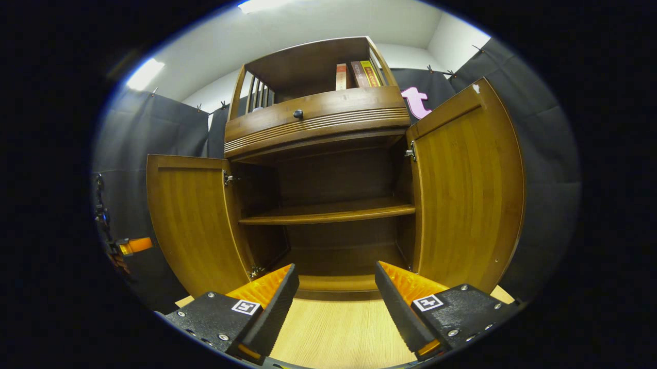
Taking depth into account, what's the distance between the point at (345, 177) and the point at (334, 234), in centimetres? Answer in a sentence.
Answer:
The actual distance between the point at (345, 177) and the point at (334, 234) is close to 35.3 centimeters.
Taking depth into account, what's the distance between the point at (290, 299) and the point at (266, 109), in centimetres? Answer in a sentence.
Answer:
The actual distance between the point at (290, 299) and the point at (266, 109) is close to 55.3 centimeters.
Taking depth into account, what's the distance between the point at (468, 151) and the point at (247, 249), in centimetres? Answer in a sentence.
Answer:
The actual distance between the point at (468, 151) and the point at (247, 249) is close to 71.0 centimeters.
